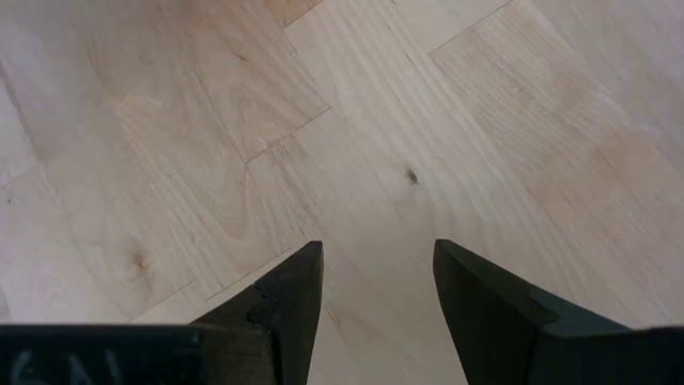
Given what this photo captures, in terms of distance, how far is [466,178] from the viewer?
5.50 inches

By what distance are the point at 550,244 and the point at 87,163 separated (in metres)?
0.215

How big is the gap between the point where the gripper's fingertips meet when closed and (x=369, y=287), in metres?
0.037

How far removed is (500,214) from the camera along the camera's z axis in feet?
0.445

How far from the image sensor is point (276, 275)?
0.262 feet

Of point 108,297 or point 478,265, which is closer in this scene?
point 478,265

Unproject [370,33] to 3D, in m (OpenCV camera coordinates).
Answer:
(0.012, -0.072, 0.155)

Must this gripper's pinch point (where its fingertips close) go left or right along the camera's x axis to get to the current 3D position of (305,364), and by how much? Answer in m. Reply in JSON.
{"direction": "left", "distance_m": 0.020}

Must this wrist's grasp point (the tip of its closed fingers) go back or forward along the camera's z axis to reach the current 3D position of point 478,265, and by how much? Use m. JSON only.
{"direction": "back", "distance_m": 0.024}

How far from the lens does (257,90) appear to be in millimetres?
162

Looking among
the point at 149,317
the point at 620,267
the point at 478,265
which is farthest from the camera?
the point at 149,317

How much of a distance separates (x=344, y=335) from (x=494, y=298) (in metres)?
0.084

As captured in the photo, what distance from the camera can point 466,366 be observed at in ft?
0.278

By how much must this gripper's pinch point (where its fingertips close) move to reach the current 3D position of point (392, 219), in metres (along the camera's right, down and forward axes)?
(0.009, -0.008, 0.034)

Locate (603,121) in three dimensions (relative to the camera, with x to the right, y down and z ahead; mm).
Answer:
(100, -28, 133)

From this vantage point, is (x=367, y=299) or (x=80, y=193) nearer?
(x=367, y=299)

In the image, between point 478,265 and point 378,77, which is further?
point 378,77

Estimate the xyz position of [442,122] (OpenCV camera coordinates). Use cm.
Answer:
(4.1, -3.0, 14.4)

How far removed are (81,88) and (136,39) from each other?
1.53 inches

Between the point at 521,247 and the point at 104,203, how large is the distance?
189mm

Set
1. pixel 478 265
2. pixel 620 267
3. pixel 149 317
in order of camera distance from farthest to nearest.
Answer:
1. pixel 149 317
2. pixel 620 267
3. pixel 478 265

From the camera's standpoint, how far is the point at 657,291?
0.123 m

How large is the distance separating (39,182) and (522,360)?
225 millimetres

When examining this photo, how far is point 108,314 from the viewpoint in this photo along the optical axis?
161mm

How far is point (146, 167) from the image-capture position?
16.7 centimetres

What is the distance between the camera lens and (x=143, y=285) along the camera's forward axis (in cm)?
16.0

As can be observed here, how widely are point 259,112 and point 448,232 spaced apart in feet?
0.323
